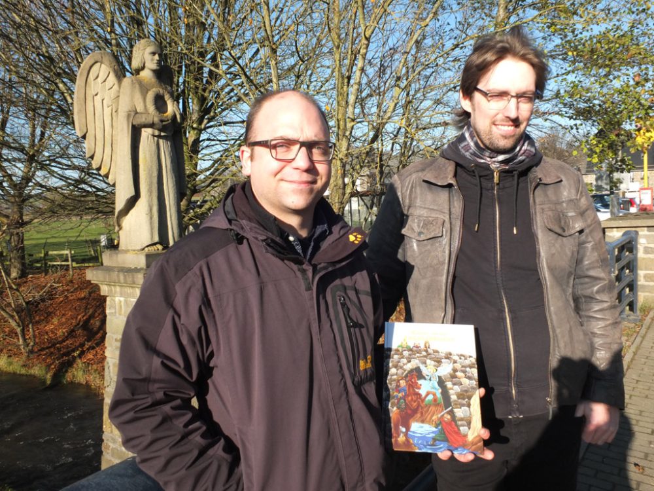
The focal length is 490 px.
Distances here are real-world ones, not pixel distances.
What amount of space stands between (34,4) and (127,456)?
856cm

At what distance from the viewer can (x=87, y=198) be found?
10508 mm

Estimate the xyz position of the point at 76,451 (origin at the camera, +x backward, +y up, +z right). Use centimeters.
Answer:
(-710, -298, -363)

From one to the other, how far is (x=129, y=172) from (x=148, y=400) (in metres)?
4.15

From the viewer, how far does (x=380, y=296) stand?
1686 millimetres

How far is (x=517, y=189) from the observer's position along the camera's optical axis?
188 cm

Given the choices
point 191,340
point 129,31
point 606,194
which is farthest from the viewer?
point 606,194

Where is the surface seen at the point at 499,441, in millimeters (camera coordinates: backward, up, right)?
(-1821, -729, 641)

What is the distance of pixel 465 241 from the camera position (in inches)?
73.7

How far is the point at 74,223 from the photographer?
36.4 ft

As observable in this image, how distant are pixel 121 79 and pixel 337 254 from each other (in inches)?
187

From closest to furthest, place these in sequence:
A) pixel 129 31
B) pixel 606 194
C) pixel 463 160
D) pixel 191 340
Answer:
pixel 191 340 → pixel 463 160 → pixel 129 31 → pixel 606 194

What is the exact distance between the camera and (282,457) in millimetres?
1297

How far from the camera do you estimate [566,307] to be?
1.81 metres

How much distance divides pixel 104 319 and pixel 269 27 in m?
8.77

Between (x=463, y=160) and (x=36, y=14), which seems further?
(x=36, y=14)

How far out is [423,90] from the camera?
7.52 metres

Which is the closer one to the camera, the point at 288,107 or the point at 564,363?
the point at 288,107

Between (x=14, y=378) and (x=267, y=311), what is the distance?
11.2 meters

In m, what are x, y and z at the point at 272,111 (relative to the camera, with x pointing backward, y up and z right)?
(-1.45, 0.40, -0.16)

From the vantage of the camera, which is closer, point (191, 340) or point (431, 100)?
point (191, 340)

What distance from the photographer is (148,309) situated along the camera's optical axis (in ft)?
4.10

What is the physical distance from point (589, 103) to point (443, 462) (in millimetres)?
7278
